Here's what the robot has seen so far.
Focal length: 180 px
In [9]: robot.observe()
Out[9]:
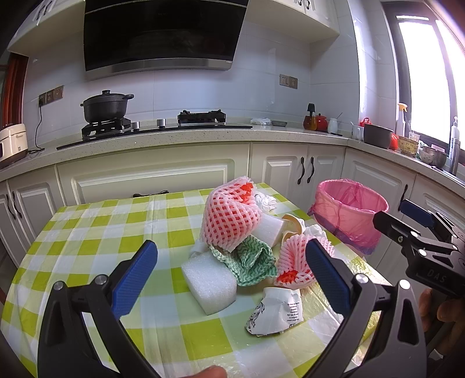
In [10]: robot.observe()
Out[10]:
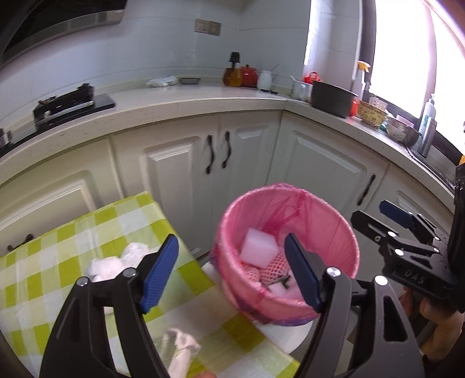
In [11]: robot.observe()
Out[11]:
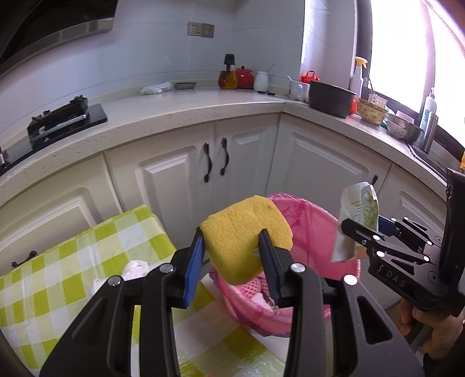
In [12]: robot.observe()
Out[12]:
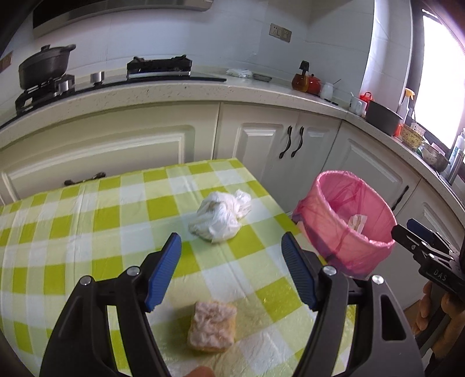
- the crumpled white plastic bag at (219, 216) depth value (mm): 247
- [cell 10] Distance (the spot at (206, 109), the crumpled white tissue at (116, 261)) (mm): 372
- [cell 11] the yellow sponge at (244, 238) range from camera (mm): 121
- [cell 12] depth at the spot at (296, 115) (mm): 541
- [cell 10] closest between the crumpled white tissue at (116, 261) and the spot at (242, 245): crumpled white tissue at (116, 261)
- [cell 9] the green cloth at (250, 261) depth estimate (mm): 246
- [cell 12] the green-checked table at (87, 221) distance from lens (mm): 254
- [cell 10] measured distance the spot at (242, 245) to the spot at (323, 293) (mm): 300
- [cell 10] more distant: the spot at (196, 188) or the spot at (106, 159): spot at (196, 188)
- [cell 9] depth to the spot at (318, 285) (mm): 251
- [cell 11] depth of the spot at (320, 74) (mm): 799
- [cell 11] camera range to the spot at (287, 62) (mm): 680
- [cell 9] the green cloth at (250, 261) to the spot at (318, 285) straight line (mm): 135
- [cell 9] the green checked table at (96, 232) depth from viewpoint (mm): 350
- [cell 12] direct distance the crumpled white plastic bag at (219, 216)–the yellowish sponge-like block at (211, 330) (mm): 151
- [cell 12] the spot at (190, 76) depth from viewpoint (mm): 372
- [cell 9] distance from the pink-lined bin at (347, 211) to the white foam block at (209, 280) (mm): 349
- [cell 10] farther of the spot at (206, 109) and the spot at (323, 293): spot at (206, 109)
